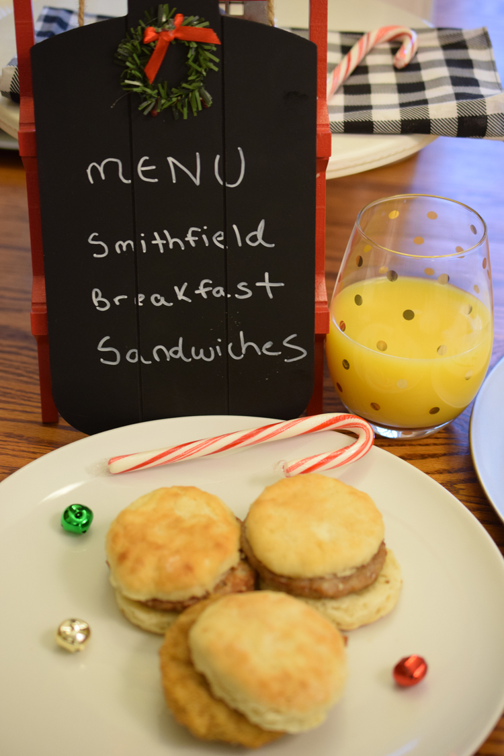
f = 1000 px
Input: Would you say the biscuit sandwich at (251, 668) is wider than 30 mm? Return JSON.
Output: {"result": true}
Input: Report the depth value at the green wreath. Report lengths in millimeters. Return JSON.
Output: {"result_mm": 510}
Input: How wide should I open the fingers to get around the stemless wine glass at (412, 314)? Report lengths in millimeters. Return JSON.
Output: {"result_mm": 93}
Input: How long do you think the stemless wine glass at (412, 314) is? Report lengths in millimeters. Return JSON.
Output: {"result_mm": 140}
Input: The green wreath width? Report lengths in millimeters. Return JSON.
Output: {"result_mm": 55}
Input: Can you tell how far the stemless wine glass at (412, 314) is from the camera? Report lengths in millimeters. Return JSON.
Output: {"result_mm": 568}
